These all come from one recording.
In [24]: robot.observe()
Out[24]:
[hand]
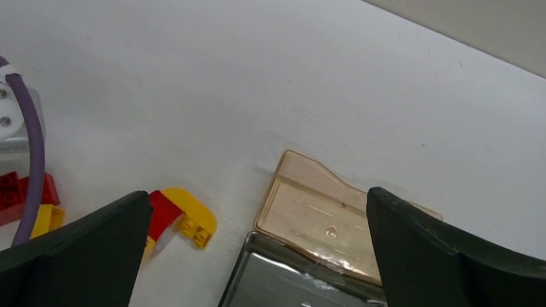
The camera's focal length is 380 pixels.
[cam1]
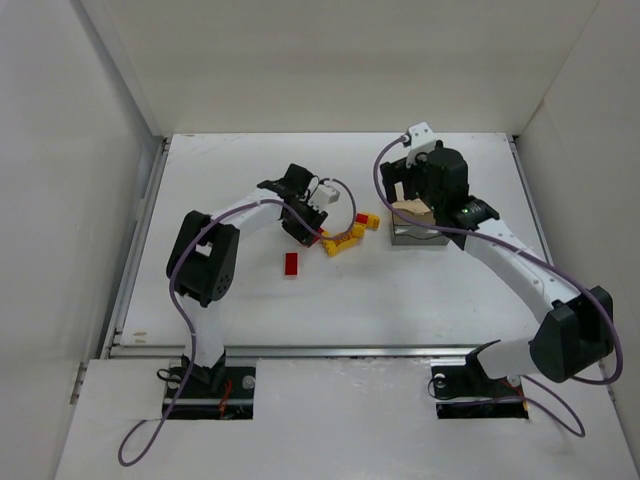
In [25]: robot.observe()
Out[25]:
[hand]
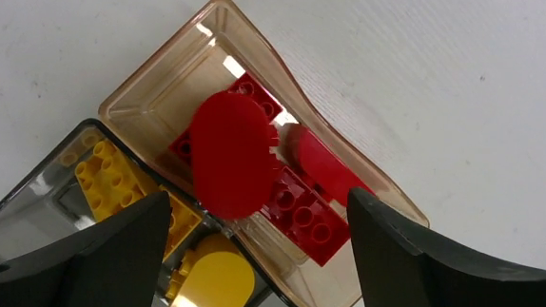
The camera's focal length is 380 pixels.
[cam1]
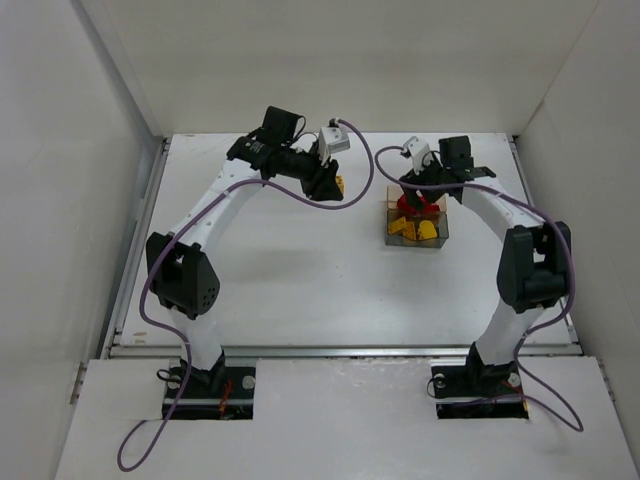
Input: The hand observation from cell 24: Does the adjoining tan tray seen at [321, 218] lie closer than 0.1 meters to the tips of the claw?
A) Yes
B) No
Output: B)
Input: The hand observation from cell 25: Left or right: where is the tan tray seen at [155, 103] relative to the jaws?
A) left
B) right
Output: A)
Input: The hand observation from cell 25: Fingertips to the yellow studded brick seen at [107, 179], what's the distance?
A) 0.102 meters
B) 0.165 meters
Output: A)
